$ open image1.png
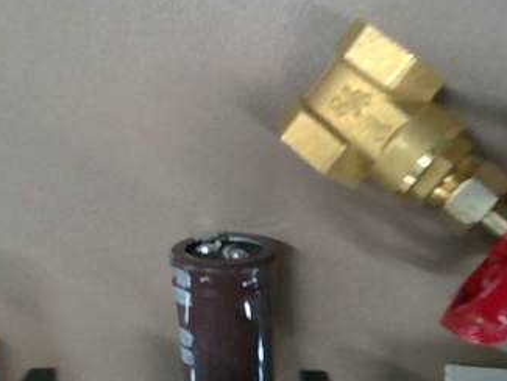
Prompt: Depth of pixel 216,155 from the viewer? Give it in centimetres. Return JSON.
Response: {"value_cm": 17}

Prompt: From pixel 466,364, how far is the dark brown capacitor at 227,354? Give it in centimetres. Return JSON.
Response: {"value_cm": 7}

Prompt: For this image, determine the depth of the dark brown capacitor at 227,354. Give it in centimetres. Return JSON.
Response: {"value_cm": 16}

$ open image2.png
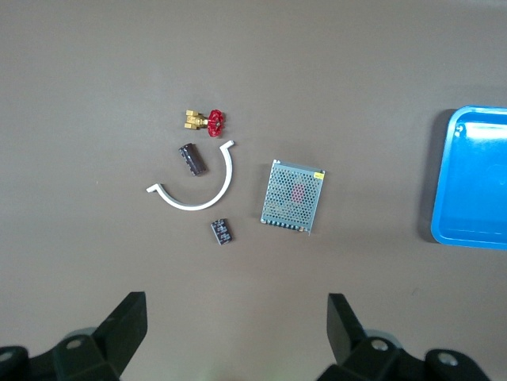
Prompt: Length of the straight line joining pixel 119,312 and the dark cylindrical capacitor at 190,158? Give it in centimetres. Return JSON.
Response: {"value_cm": 49}

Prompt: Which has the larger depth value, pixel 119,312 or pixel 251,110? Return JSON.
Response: {"value": "pixel 251,110"}

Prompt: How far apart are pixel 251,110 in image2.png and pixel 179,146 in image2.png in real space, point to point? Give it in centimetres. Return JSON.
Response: {"value_cm": 16}

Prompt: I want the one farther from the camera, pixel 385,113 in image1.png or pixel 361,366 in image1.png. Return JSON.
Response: {"value": "pixel 361,366 in image1.png"}

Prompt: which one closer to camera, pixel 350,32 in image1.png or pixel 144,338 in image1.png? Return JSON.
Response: {"value": "pixel 350,32 in image1.png"}

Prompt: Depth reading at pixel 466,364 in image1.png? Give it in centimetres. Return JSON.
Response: {"value_cm": 17}

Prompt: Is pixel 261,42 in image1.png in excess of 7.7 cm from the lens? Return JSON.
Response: {"value": true}

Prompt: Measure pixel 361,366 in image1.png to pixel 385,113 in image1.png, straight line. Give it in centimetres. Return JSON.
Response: {"value_cm": 8}

